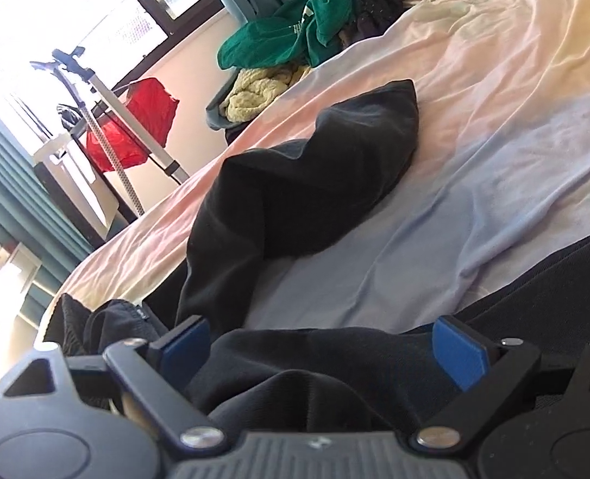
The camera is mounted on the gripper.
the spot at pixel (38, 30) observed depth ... 1566 mm
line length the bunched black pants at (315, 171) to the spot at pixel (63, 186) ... 988 mm
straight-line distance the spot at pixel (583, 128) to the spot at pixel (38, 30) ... 2251 mm
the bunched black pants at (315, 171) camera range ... 349 mm
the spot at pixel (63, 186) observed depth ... 1043 mm
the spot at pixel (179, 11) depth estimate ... 1632 mm
